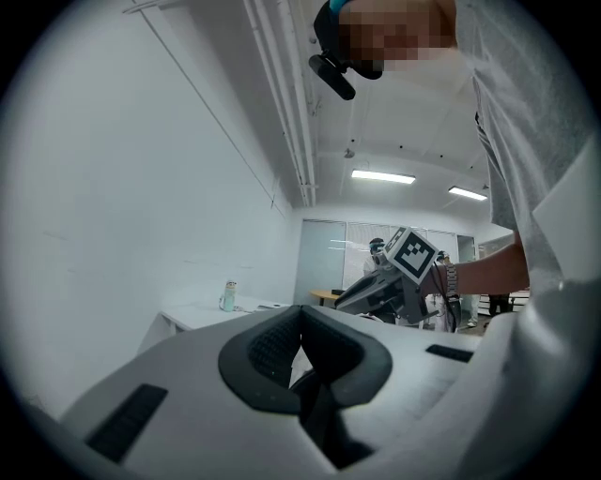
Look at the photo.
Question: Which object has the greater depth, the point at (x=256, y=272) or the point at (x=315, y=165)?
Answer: Looks like the point at (x=315, y=165).

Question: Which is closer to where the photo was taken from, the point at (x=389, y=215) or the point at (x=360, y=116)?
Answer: It looks like the point at (x=360, y=116) is nearer.

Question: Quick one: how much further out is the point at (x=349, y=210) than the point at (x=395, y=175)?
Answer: I'd say 4.4 ft.

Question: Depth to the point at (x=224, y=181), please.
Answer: Somewhere near 3.7 ft.

